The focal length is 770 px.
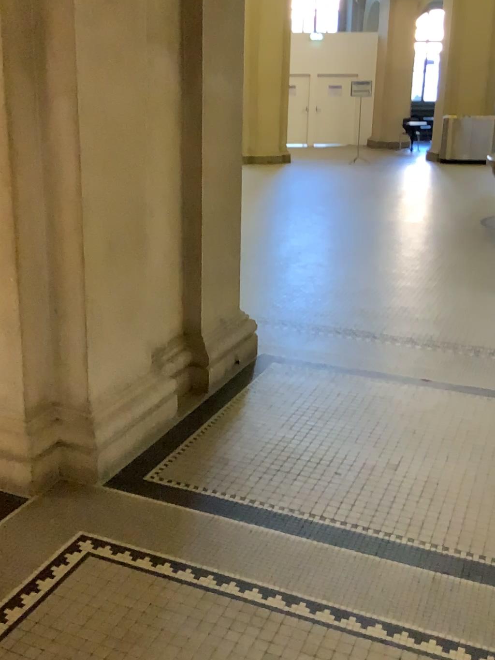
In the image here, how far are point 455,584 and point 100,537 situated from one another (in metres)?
1.22

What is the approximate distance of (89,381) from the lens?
3.13 m

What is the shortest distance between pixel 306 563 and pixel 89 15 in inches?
83.5

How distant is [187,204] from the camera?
3.93m

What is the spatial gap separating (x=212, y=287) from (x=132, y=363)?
2.81 ft

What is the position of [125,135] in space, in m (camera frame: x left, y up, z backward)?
(0.51, 0.82, -3.17)

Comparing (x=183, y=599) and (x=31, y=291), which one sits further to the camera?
(x=31, y=291)

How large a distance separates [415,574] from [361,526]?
0.32 metres

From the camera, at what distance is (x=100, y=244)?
3.05 m

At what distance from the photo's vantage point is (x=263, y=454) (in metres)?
3.46

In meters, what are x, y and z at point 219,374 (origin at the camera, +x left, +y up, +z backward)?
(0.15, -0.24, -4.14)

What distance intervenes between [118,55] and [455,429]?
2.29 m

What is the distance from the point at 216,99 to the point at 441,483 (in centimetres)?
214

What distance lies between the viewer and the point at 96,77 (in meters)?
2.88

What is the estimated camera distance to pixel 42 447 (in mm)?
3104

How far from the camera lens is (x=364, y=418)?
384 centimetres

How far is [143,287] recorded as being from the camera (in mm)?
3558

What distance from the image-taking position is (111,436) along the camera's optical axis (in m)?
3.26

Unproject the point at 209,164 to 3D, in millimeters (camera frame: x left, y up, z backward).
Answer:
(199, 860, -3948)
